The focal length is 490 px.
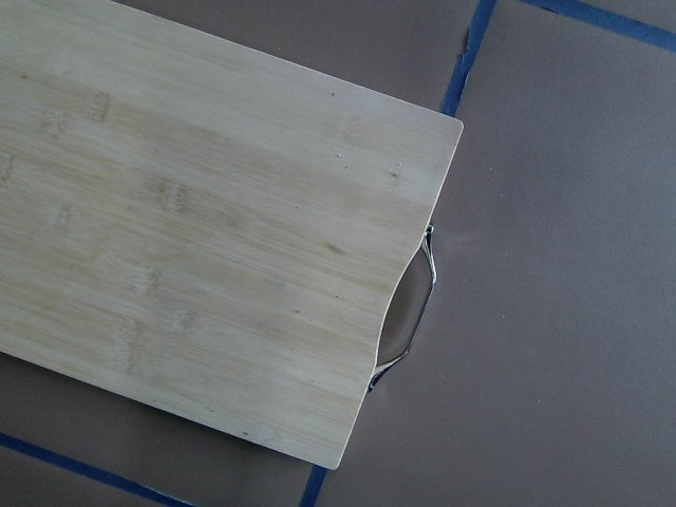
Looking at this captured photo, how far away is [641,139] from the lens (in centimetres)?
30.5

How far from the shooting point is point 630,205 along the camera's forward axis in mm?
310

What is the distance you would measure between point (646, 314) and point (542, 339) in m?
0.069

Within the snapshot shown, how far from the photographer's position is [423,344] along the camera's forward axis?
1.067 feet

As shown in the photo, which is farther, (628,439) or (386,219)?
(628,439)

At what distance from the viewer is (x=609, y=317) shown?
31.8 centimetres

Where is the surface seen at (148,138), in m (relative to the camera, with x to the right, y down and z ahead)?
(-0.120, -0.071, 0.307)

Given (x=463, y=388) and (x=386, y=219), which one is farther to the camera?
(x=463, y=388)

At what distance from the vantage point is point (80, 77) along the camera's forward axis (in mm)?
307

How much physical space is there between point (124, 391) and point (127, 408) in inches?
0.81

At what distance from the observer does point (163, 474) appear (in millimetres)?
343

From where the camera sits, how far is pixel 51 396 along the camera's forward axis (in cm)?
34.1

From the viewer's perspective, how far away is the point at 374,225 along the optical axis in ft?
1.004

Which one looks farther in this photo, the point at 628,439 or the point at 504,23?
the point at 628,439

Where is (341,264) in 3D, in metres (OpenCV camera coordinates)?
(0.001, 0.008, 0.309)

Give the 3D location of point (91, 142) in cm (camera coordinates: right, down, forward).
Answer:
(-15.7, -7.0, 30.9)

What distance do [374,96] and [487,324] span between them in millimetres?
164

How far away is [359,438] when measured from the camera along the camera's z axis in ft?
1.096

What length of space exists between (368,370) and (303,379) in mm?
42

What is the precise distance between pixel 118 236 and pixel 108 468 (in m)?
0.168

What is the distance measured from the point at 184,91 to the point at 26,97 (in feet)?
0.336
